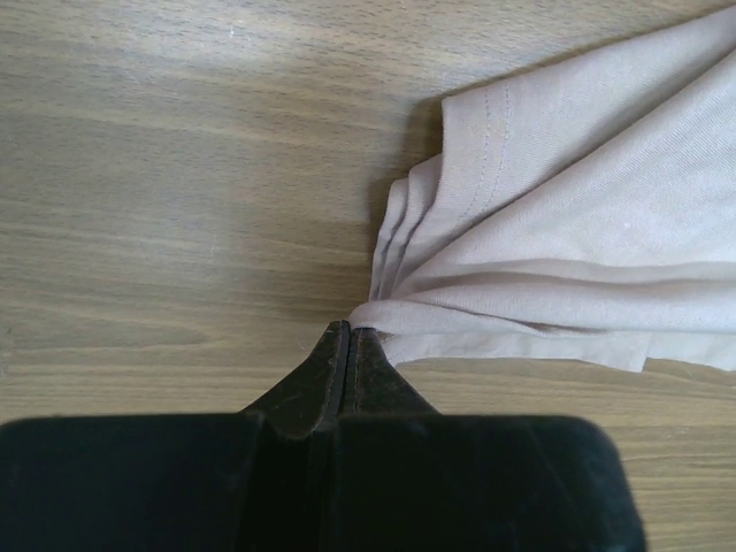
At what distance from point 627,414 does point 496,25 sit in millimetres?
203

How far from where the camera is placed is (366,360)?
0.106 m

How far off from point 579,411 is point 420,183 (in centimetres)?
15.1

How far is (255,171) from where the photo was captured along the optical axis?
0.161m

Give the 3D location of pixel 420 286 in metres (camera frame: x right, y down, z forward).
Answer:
(0.020, 0.002, 0.182)

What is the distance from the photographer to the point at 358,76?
0.155 m

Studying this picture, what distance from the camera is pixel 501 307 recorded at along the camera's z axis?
0.185m

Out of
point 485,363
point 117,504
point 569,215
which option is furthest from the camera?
point 485,363

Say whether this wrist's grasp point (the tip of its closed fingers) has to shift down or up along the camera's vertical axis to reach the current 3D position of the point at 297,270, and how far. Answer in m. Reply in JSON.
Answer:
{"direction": "up", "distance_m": 0.021}

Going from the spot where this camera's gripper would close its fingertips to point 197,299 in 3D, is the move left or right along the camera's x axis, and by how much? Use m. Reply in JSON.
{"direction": "left", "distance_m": 0.062}

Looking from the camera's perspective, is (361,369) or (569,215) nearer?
(361,369)

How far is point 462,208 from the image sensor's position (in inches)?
6.80

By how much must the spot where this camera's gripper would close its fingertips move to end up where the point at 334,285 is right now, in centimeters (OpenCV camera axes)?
(-0.9, -1.5, 3.4)

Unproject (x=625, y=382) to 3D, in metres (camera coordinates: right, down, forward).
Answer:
(0.130, 0.051, 0.229)

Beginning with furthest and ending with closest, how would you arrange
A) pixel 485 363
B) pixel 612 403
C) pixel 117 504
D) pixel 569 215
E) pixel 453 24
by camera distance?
pixel 612 403
pixel 485 363
pixel 569 215
pixel 453 24
pixel 117 504

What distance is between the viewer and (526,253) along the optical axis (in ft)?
0.606

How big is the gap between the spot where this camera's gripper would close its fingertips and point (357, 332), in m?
0.019

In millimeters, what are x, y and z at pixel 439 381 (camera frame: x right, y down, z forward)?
(32, 46, 210)

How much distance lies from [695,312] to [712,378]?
6.1 cm

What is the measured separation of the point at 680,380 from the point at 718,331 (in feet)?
0.116

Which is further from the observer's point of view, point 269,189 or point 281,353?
point 281,353

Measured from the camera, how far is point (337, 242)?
176mm

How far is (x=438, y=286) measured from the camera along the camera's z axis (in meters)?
0.184

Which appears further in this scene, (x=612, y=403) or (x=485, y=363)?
(x=612, y=403)

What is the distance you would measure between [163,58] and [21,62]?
0.138ft

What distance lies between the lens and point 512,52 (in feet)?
0.524

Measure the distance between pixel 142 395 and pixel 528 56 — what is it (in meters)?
0.202
